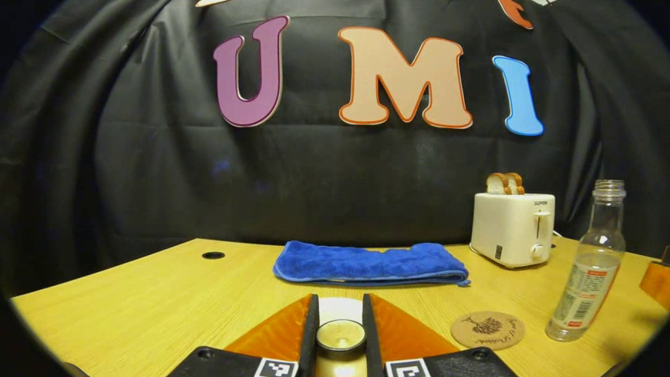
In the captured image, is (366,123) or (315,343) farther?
(366,123)

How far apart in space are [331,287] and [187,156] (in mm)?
527

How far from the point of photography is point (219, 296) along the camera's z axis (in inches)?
11.72

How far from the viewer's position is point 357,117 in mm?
536

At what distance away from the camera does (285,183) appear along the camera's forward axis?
0.585 meters

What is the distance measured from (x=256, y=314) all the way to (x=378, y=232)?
0.392 meters

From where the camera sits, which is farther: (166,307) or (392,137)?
(392,137)

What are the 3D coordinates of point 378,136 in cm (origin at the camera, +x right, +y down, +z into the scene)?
(9.8, -13.4, 54.6)

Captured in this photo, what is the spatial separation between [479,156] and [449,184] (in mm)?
119

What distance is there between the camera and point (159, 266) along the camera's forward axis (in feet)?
1.222

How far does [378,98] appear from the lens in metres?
0.529

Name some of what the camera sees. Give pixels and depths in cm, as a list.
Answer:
- round coaster (487, 330): 18.8 cm
- white toaster (512, 229): 35.7 cm
- folded blue towel (370, 264): 37.6 cm

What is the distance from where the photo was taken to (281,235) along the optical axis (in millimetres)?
611

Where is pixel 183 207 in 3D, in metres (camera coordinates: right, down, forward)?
(-0.416, 0.057, 0.587)

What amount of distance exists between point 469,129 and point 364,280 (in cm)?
47.4

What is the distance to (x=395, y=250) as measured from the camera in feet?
1.521

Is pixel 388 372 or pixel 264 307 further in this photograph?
pixel 264 307

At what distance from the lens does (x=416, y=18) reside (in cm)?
52.7
